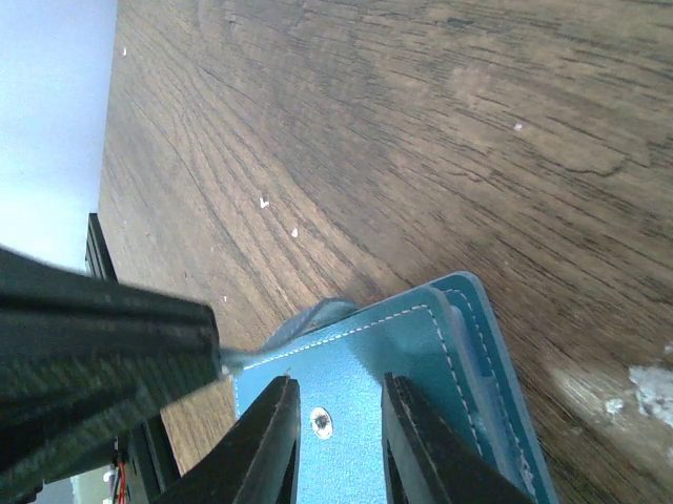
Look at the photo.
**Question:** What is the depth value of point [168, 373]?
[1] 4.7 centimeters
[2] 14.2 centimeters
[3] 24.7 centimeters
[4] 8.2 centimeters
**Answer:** [4]

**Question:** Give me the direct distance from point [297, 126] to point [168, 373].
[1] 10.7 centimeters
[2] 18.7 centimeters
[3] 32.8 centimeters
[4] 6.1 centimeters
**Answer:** [1]

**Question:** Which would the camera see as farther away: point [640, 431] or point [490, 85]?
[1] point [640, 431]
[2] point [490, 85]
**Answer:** [2]

